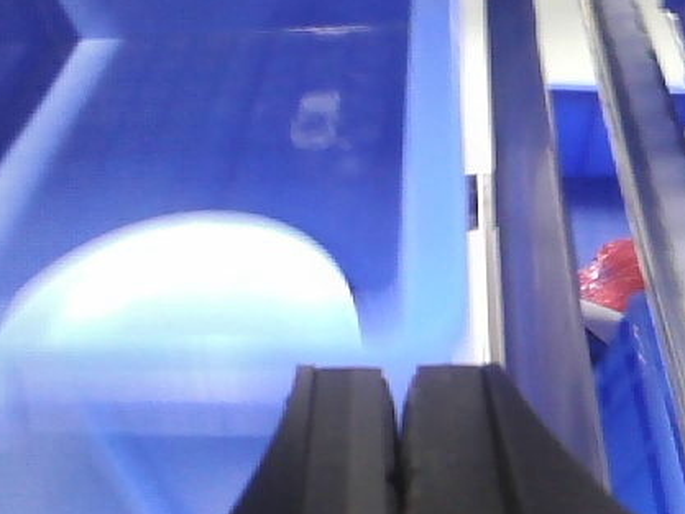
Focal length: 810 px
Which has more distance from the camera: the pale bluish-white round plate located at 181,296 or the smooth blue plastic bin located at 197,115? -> The smooth blue plastic bin is the more distant one.
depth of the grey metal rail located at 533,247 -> Depth: 16.9 in.
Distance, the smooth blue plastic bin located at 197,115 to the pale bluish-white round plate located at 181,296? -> It's about 8.0 in.
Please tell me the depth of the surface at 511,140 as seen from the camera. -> Roughly 19.6 in from the viewpoint.
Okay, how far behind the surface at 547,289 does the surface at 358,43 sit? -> Depth difference is 8.1 in.
